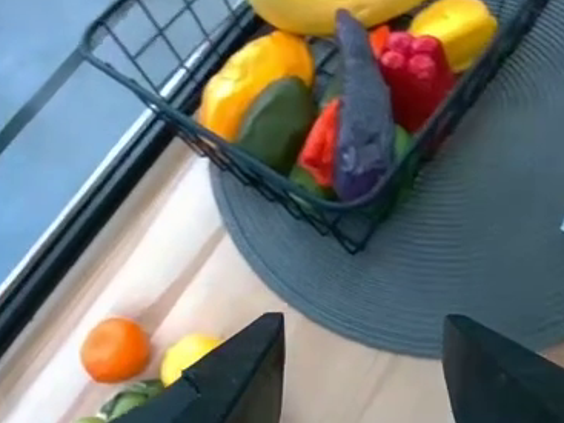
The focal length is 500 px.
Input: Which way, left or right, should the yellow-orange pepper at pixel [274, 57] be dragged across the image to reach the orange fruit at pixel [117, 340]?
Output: Left.
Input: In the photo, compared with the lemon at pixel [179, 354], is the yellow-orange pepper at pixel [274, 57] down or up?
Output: Up.
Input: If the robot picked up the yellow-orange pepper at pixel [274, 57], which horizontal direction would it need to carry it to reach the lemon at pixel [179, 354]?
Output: Left.
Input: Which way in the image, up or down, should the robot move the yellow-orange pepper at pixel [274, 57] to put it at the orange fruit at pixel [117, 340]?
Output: Down.
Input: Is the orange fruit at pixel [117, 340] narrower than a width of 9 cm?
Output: Yep.
